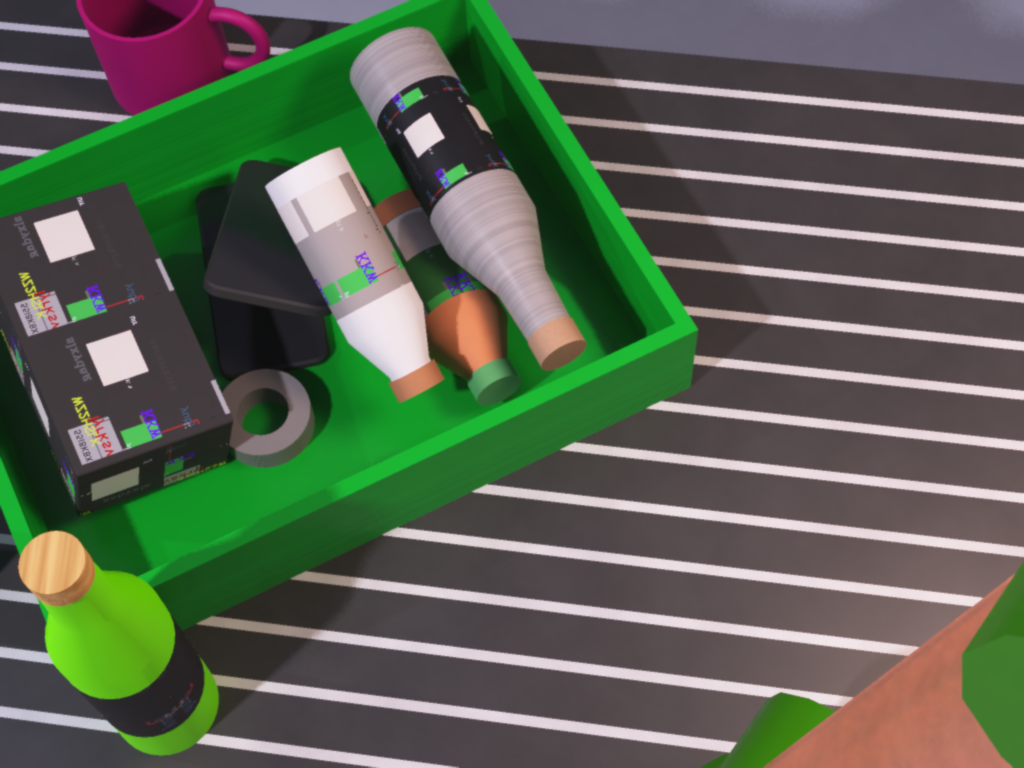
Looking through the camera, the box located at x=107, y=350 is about 37 in away.
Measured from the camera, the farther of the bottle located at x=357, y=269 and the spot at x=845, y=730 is the bottle located at x=357, y=269.
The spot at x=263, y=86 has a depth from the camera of 42 in.
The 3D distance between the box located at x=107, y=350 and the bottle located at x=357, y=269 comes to 6 in.
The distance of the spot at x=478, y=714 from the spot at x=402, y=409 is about 8 in.
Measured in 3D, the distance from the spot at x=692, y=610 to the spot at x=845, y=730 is 15 in.
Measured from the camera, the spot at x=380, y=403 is 40 in away.
